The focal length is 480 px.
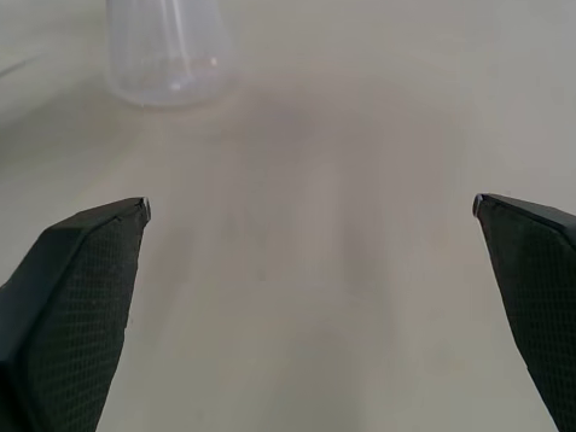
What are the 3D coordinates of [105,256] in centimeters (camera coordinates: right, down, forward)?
(-3.0, 0.7, 7.9)

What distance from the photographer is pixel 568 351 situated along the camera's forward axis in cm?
7.1

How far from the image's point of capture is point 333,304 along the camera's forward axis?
18.2 centimetres

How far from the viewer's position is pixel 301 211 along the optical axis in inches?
8.81

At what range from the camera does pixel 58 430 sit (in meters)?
0.06

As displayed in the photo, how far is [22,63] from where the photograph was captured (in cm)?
36.0

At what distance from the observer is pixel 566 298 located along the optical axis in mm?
71

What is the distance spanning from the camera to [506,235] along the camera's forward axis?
8.9 centimetres

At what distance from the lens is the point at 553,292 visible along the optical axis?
0.244 ft

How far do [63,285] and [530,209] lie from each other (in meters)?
0.07

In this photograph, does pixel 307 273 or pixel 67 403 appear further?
pixel 307 273

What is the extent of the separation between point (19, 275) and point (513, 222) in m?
0.08

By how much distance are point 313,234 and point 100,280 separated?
5.57 inches

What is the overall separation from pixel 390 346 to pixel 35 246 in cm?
12.6

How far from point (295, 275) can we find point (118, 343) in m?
0.11

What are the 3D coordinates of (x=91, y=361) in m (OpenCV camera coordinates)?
(-0.030, 0.022, 0.074)

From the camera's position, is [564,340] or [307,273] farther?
[307,273]

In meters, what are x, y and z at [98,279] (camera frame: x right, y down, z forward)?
(-0.030, 0.010, 0.076)

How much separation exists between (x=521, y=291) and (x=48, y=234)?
0.08m

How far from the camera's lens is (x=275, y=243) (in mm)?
208
